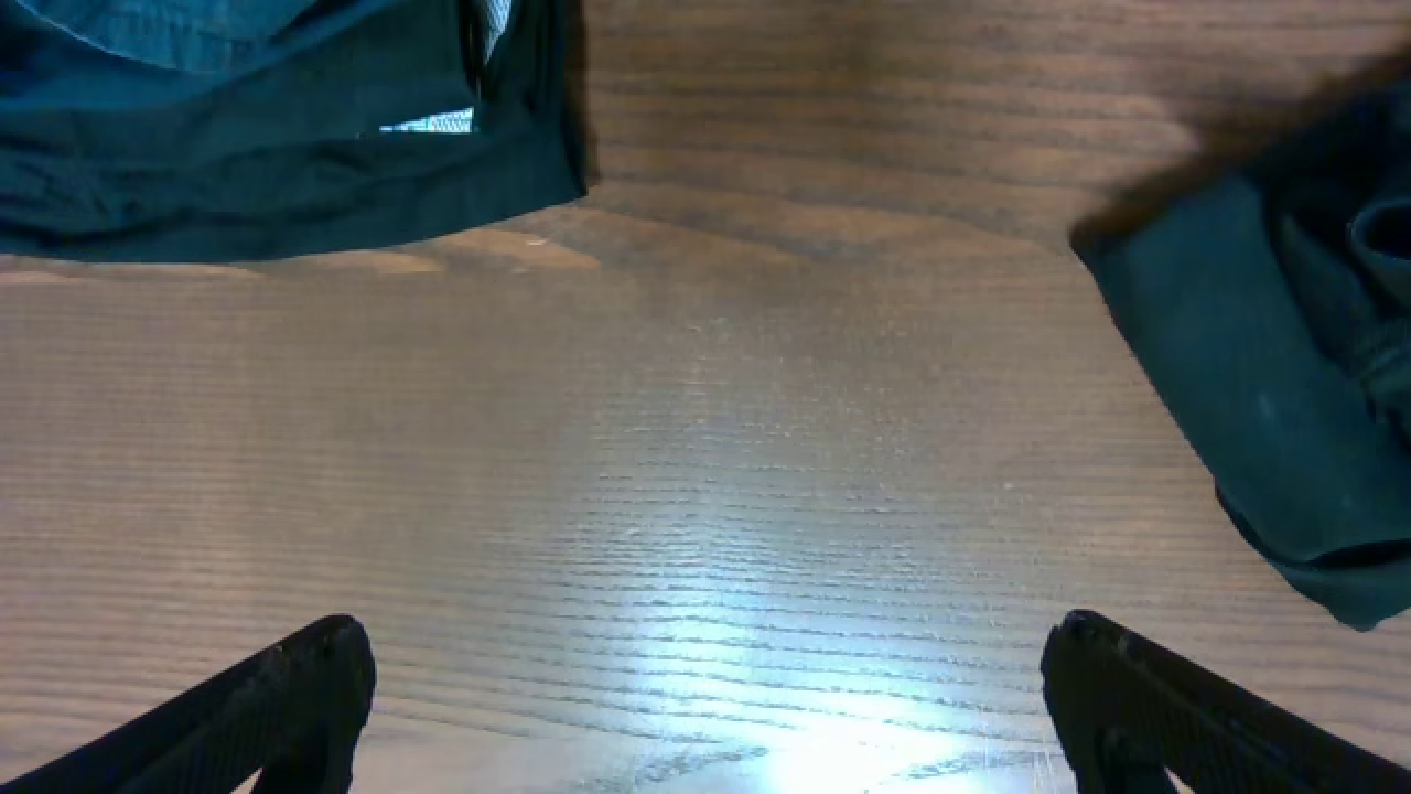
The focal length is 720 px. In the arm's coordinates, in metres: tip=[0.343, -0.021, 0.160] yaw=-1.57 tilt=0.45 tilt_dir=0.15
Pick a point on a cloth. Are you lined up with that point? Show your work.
Cloth: at (276, 166)
Where the gripper would land: (741, 484)
Offset right in the picture ≈ -0.168 m
Offset up in the picture ≈ 0.114 m
Picture right, in the arm's axes = (cos(yaw), sin(yaw)) = (cos(-1.57), sin(-1.57)) = (0.001, -1.000)
Picture up, in the arm's axes = (-sin(yaw), cos(yaw)) = (1.000, 0.001)
Move = offset right × picture right + offset up × picture up = -0.168 × (0.001, -1.000) + 0.114 × (1.000, 0.001) = (0.114, 0.168) m
Goal = tip + move = (0.343, -0.021) + (0.114, 0.168) = (0.457, 0.147) m
Length of the move = √(0.114² + 0.168²) = 0.203 m
Lined up (within 0.02 m)? 0.203 ≥ 0.02, so no
